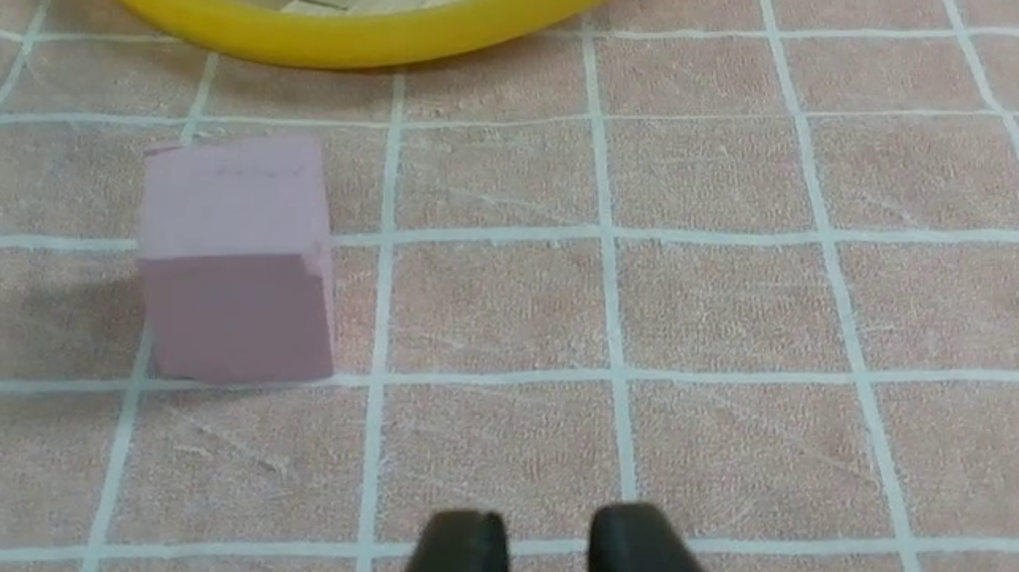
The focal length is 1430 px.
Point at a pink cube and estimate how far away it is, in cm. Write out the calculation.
Pixel: (238, 228)
Opposite edges: (231, 142), (240, 383)
Apparent size = √((240 − 231)² + (383 − 142)²) = 241 px
Real size ≈ 4.7 cm
Distance = focal length × real size / apparent size = 1430 × 4.7 / 241 = 27.9 cm
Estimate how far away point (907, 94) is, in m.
0.35
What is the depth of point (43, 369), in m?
0.29
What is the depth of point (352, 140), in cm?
33.8
